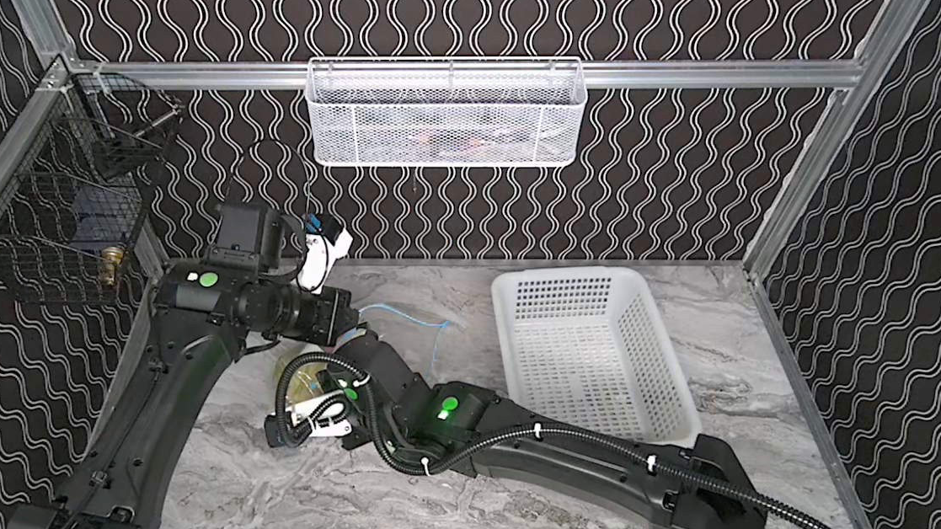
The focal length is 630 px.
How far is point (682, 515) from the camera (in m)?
0.47
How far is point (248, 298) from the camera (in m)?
0.56
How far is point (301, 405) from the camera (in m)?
0.70
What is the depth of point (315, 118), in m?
0.89
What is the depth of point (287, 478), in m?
0.95
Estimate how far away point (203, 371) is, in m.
0.52
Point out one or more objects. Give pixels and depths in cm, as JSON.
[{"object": "white plastic perforated basket", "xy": [587, 349], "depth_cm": 109.6}, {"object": "aluminium back horizontal bar", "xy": [82, 72], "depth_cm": 92.5}]
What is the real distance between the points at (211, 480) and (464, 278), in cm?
58.3
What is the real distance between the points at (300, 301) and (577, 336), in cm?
59.6
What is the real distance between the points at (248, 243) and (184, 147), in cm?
57.8
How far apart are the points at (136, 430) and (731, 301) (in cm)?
106.3
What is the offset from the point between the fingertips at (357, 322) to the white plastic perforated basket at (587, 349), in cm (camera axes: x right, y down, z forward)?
36.9, 4.3, 30.2
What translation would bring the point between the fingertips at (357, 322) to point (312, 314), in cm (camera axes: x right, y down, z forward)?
-3.8, -0.7, -10.3
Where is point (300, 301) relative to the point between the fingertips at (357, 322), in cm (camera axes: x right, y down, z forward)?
-4.9, -2.0, -11.7
